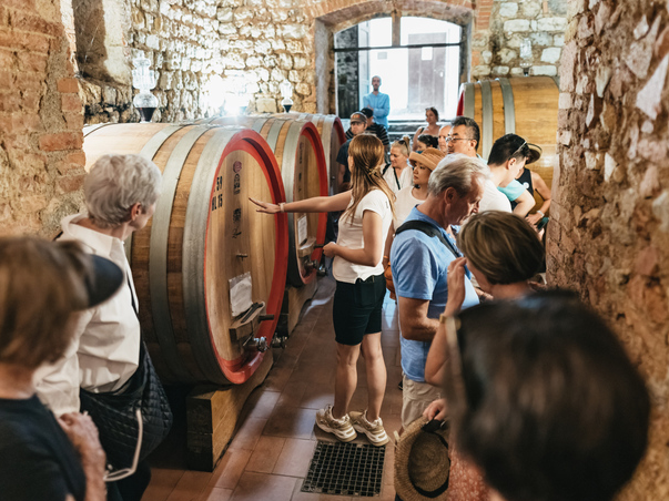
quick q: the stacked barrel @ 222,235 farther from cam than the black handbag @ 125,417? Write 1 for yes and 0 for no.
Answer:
1
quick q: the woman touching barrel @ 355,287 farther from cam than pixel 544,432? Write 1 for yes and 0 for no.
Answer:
1
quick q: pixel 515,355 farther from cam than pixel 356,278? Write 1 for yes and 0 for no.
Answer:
0
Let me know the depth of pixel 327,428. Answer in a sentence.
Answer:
Its depth is about 3.40 metres.
